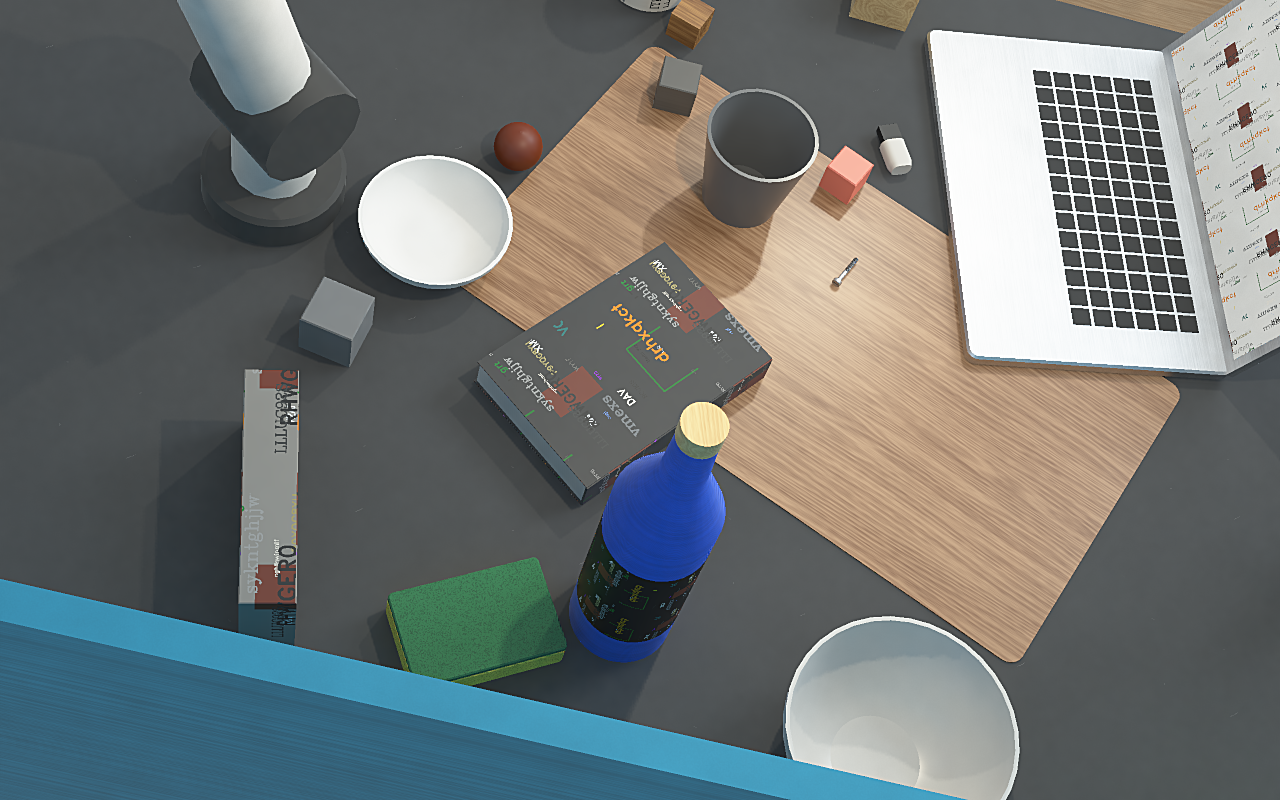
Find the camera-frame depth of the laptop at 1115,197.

1.65 m

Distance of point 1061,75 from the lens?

1.70 m

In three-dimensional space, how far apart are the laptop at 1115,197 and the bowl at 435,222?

0.59 m

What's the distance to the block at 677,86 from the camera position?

1.59 m

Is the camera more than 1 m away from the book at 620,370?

yes

